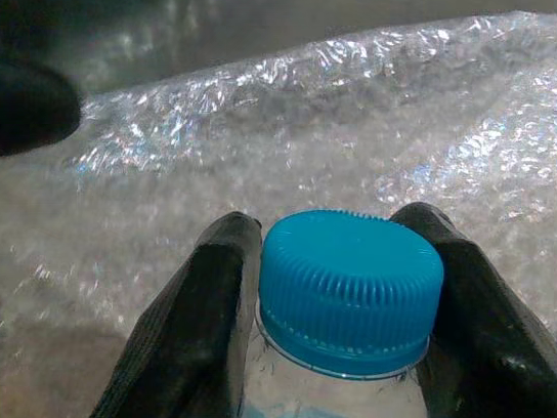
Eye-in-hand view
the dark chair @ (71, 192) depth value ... not in frame
